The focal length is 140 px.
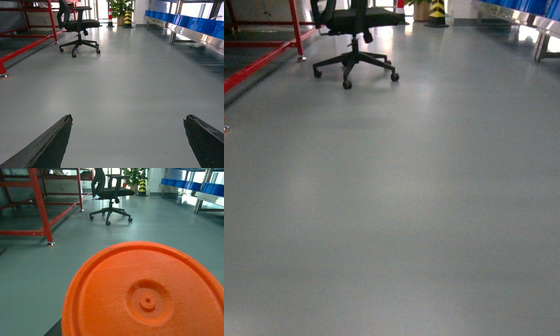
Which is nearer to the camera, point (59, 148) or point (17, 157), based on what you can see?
point (17, 157)

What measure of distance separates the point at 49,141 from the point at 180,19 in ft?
8.039

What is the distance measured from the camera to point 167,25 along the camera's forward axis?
2.455 m

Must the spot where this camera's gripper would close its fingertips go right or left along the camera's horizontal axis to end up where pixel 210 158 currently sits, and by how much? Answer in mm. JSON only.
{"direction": "right", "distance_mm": 43}

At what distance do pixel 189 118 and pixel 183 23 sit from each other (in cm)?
232.8

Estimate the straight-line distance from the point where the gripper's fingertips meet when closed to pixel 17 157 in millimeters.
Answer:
66

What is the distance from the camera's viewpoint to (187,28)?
181.4cm

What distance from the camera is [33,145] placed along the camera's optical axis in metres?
0.071

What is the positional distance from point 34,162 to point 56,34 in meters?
2.892

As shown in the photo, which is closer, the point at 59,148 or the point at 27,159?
the point at 27,159

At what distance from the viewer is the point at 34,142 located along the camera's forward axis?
0.073 meters

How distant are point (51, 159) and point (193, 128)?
3.38 inches

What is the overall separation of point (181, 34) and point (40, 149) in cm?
227.8

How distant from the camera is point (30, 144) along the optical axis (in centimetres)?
7.1

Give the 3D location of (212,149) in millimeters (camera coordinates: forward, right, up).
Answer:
(74, 52, -33)

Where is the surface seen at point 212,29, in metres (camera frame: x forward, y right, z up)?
(1.572, 1.116, 0.660)

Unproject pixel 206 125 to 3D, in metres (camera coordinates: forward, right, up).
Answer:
(0.084, 0.056, -0.023)

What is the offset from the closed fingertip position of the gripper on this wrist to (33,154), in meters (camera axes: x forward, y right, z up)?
(-0.036, -0.047, -0.009)

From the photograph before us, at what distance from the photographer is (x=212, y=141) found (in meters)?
0.073

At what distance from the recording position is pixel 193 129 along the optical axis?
3.41 inches

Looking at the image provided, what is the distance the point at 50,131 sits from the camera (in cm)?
8.0

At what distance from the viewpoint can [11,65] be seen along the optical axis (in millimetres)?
1722

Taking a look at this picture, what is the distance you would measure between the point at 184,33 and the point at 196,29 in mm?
230
